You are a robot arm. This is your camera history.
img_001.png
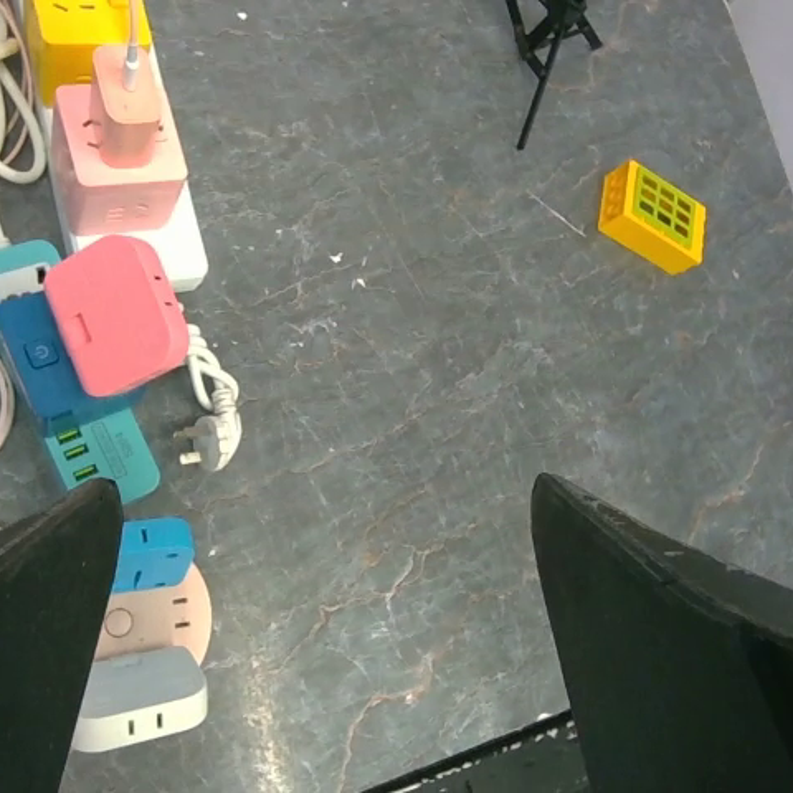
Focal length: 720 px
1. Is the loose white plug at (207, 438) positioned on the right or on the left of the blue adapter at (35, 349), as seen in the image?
Right.
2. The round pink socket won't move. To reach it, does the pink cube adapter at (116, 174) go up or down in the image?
Down.
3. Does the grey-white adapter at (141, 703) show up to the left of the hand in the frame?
Yes.
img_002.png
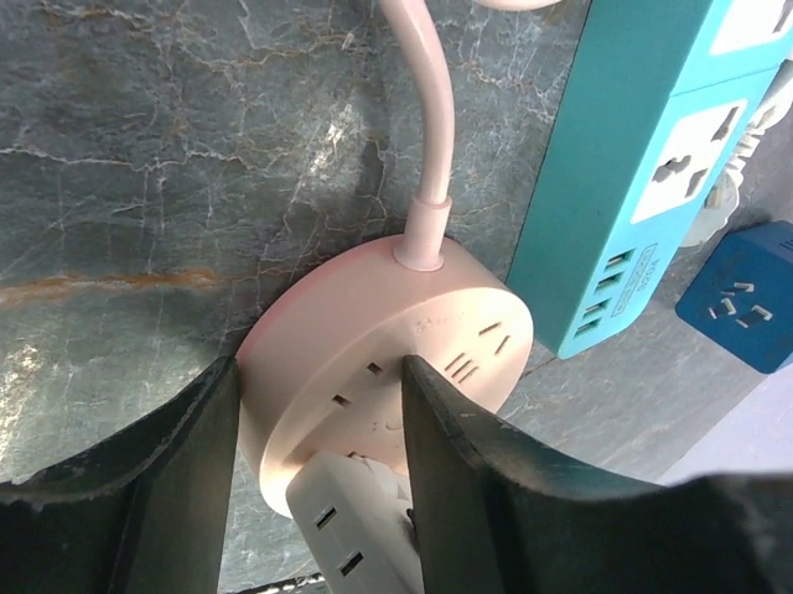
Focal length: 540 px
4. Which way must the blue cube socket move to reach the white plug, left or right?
Left.
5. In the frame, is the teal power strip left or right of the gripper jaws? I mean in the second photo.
Right.
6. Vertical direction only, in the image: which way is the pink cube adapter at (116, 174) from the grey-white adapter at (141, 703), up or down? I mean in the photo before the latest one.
Up.
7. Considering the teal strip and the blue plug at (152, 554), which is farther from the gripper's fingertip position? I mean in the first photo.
The teal strip.
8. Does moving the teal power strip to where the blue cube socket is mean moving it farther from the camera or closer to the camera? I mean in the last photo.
Farther.
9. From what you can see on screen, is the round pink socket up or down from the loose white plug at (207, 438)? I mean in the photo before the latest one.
Down.
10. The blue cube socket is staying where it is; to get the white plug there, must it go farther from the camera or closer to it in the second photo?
Farther.
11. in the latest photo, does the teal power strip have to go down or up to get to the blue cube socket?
Down.
